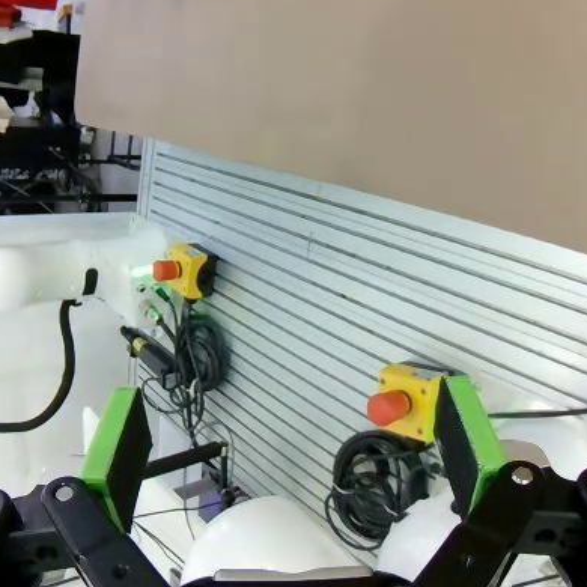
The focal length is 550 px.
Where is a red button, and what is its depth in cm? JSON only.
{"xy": [389, 407], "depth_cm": 58.5}
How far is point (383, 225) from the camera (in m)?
0.695
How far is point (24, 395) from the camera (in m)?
1.998
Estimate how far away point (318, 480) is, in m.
0.803
